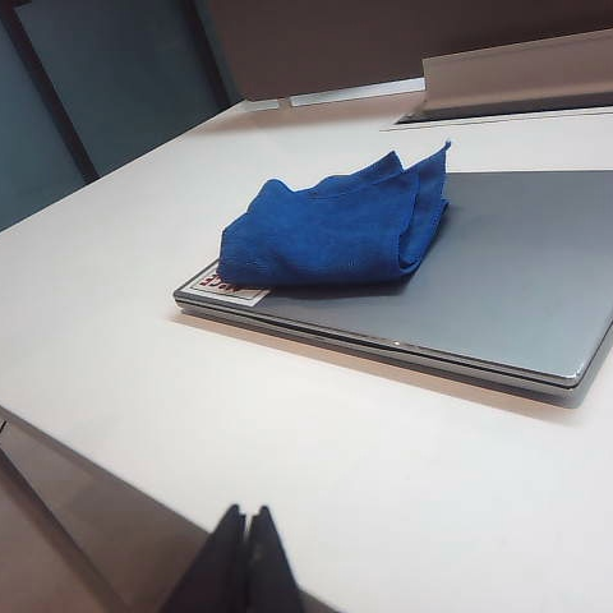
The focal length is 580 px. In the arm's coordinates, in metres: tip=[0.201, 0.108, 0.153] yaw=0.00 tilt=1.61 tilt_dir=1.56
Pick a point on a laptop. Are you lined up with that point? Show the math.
Laptop: pixel (526, 268)
Going straight down, the gripper lands: below the picture
Error right in the picture: about 0.115 m
Error up in the picture: about 0.265 m
Picture right, in the arm's axes = (cos(yaw), sin(yaw)) = (cos(0.00), sin(0.00)) = (1.000, 0.000)
Picture up, in the arm's axes = (-sin(yaw), cos(yaw)) = (0.000, 1.000)
Move = error right * picture right + error up * picture up = 0.115 * (1.000, 0.000) + 0.265 * (0.000, 1.000) = (0.115, 0.265) m
Goal = tip + move = (0.201, 0.108) + (0.115, 0.265) = (0.316, 0.373) m
Length of the move = sqrt(0.115^2 + 0.265^2) = 0.289 m
Lined up (within 0.02 m)? 0.289 >= 0.02, so no
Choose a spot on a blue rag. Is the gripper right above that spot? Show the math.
Blue rag: pixel (336, 230)
Going straight down, the gripper lands: below the picture
Error right in the picture: about 0.000 m
Error up in the picture: about 0.355 m
Picture right, in the arm's axes = (cos(yaw), sin(yaw)) = (cos(0.00), sin(0.00)) = (1.000, 0.000)
Picture up, in the arm's axes = (-sin(yaw), cos(yaw)) = (0.000, 1.000)
Move = error right * picture right + error up * picture up = 0.000 * (1.000, 0.000) + 0.355 * (0.000, 1.000) = (0.000, 0.355) m
Goal = tip + move = (0.201, 0.108) + (0.000, 0.355) = (0.201, 0.463) m
Length of the move = sqrt(0.000^2 + 0.355^2) = 0.355 m
Lined up (within 0.02 m)? 0.355 >= 0.02, so no
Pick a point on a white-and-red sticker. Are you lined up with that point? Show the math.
White-and-red sticker: pixel (227, 289)
Going straight down, the gripper lands: below the picture
Error right in the picture: about -0.094 m
Error up in the picture: about 0.339 m
Picture right, in the arm's axes = (cos(yaw), sin(yaw)) = (cos(0.00), sin(0.00)) = (1.000, 0.000)
Picture up, in the arm's axes = (-sin(yaw), cos(yaw)) = (0.000, 1.000)
Move = error right * picture right + error up * picture up = -0.094 * (1.000, 0.000) + 0.339 * (0.000, 1.000) = (-0.094, 0.339) m
Goal = tip + move = (0.201, 0.108) + (-0.094, 0.339) = (0.107, 0.447) m
Length of the move = sqrt((-0.094)^2 + 0.339^2) = 0.352 m
Lined up (within 0.02 m)? 0.352 >= 0.02, so no
